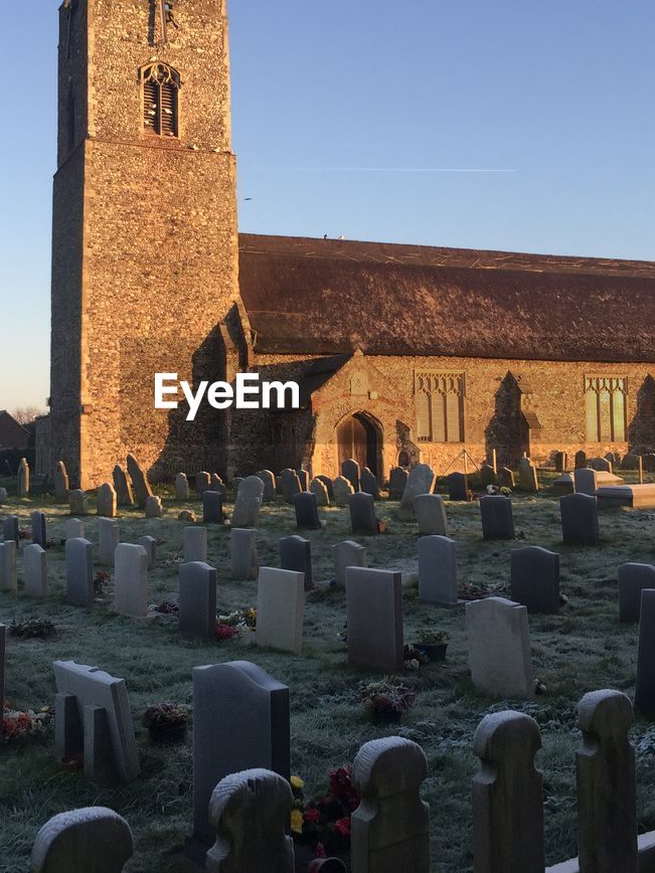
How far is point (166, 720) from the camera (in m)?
6.133
